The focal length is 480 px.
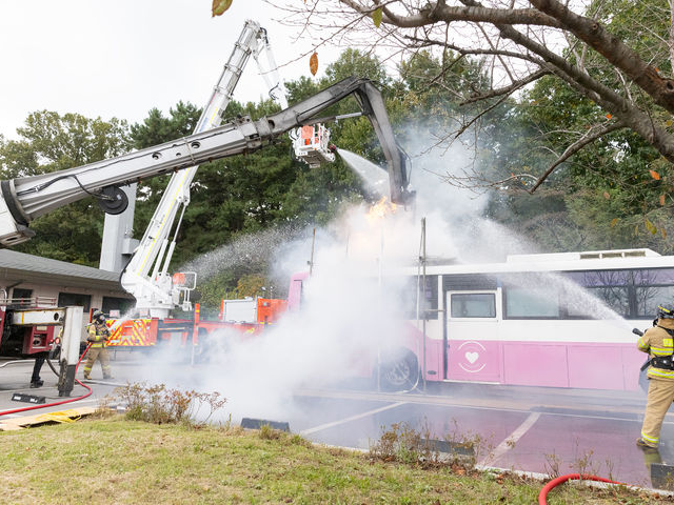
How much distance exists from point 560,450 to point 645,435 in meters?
1.11

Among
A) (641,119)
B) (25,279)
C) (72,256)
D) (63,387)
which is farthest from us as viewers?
(72,256)

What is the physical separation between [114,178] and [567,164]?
1834 cm

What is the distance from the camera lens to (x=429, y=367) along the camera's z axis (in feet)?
36.1

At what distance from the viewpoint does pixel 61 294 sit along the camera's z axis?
23836mm

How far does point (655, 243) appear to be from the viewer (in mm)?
18452

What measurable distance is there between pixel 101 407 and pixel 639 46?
8975 millimetres

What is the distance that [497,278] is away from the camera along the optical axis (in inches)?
423

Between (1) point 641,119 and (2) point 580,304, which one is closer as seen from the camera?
(1) point 641,119

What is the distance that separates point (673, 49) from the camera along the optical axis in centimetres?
474

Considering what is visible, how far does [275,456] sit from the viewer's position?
492 cm

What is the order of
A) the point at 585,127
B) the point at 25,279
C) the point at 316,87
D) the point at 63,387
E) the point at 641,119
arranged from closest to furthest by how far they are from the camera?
the point at 641,119 < the point at 585,127 < the point at 63,387 < the point at 25,279 < the point at 316,87

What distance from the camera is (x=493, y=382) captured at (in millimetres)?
10276

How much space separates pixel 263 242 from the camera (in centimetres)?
3025

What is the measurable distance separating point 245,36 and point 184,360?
10.5 metres

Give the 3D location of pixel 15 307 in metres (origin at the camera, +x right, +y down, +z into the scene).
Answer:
(-7.51, 1.29, 11.49)

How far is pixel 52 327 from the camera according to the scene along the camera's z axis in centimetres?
1288

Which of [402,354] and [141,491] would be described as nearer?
[141,491]

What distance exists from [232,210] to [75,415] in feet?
83.4

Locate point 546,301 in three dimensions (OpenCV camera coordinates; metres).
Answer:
(4.49, 1.05, 10.16)

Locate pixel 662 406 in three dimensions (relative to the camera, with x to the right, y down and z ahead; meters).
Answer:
(4.08, 1.93, 5.88)

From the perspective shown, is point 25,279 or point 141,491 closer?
point 141,491

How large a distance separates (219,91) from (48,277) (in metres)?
11.5
